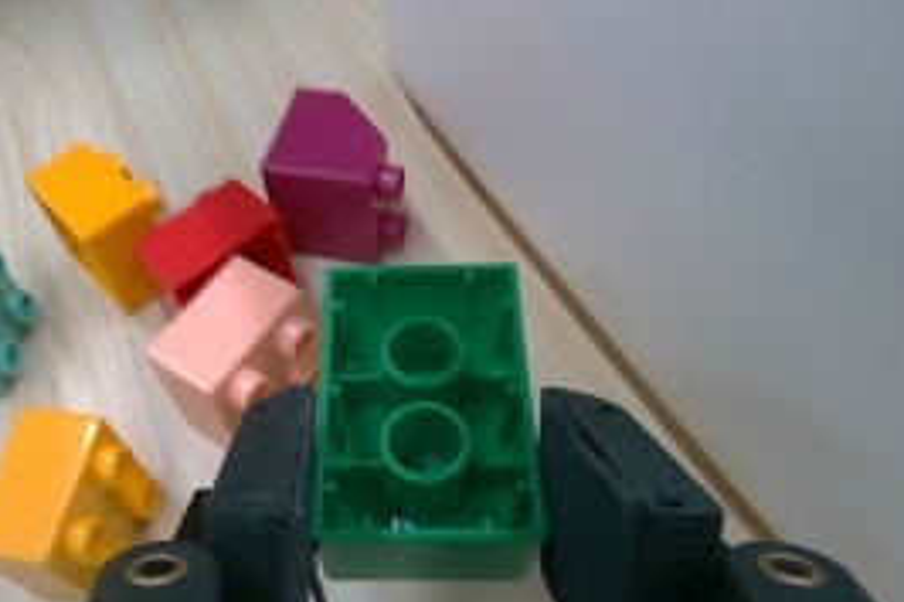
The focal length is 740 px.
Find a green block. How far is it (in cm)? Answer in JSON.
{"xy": [426, 488], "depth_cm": 9.3}
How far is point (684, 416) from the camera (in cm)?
15.6
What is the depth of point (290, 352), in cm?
16.2
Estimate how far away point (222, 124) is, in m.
0.24
